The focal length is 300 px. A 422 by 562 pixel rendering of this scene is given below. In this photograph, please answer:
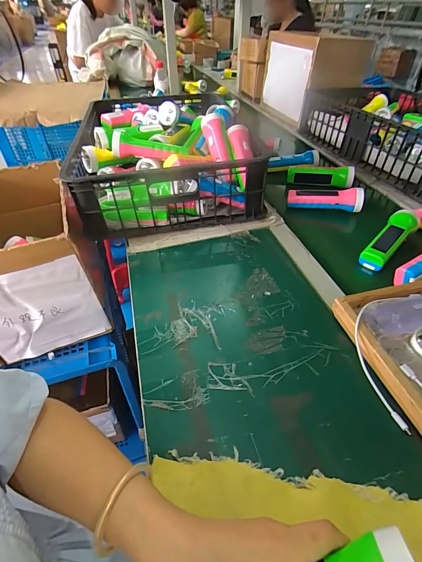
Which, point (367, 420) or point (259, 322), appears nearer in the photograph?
point (367, 420)

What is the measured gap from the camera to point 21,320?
22.00 inches

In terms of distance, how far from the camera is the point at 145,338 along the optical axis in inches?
17.30

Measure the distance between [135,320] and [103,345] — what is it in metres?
0.241

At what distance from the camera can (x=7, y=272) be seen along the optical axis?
49.3 centimetres

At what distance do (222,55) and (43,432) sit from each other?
2552mm

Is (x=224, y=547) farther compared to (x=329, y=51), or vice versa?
(x=329, y=51)

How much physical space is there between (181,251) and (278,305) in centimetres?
22.2

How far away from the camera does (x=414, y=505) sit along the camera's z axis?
283 mm

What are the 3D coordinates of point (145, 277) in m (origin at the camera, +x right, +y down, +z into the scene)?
(-0.119, -0.006, 0.539)

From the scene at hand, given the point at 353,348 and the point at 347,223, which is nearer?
the point at 353,348

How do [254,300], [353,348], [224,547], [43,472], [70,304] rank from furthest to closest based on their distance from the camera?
[70,304], [254,300], [353,348], [43,472], [224,547]

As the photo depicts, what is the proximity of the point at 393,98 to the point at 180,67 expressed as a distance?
5.779 ft

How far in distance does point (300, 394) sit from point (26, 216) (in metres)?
0.774

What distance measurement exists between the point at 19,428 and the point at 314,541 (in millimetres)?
236

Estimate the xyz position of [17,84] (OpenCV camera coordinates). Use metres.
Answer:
(-1.003, -1.019, 1.554)

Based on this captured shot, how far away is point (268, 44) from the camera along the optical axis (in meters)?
1.120

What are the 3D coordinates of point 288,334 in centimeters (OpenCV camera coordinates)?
(11.2, 7.7, 43.3)

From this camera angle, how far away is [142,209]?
614mm

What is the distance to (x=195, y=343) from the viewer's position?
1.408ft

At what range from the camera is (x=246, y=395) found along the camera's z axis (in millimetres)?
370

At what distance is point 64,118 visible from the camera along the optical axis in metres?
1.183

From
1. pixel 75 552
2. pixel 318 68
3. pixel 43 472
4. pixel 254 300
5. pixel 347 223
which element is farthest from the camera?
pixel 318 68
